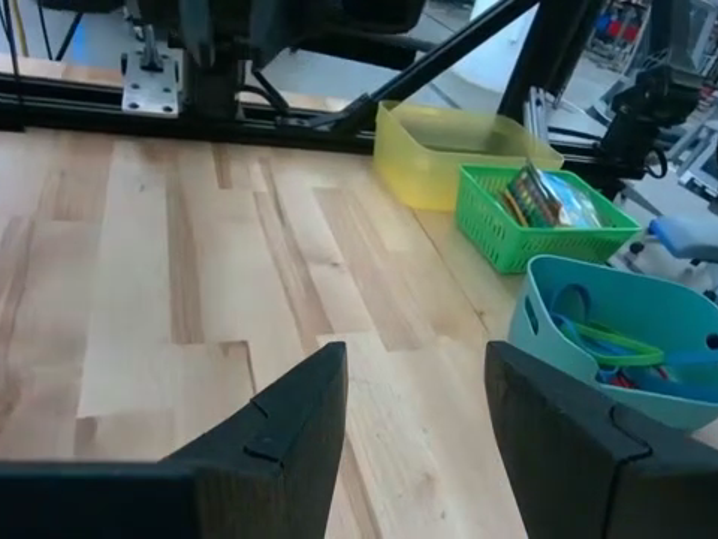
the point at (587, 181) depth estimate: 692 millimetres.
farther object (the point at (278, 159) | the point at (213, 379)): The point at (278, 159).
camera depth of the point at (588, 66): 3722 millimetres.
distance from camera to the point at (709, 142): 2242 millimetres.
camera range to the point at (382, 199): 487 millimetres.
